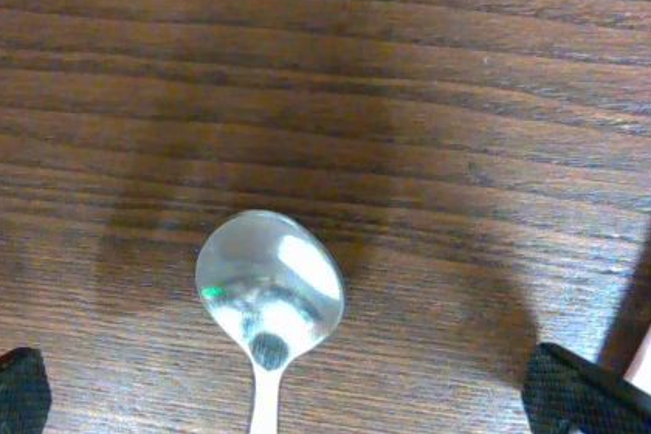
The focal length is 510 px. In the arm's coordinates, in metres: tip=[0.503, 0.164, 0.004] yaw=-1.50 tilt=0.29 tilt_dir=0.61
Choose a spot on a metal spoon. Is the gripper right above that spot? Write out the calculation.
Metal spoon: at (268, 281)
Where the gripper would land: (287, 362)
Offset right in the image ≈ -0.003 m
Offset up in the image ≈ 0.018 m
Image right, in the arm's axes = (cos(yaw), sin(yaw)) = (cos(-1.50), sin(-1.50)) = (0.071, -0.997)
Image up, in the arm's axes = (-sin(yaw), cos(yaw)) = (0.997, 0.071)
Move = offset right × image right + offset up × image up = -0.003 × (0.071, -0.997) + 0.018 × (0.997, 0.071) = (0.018, 0.004) m
Target = tip + move = (0.503, 0.164) + (0.018, 0.004) = (0.521, 0.168) m
Distance to move = √(0.018² + 0.004²) = 0.018 m
Lined up (within 0.02 m)? 0.018 < 0.02, so yes
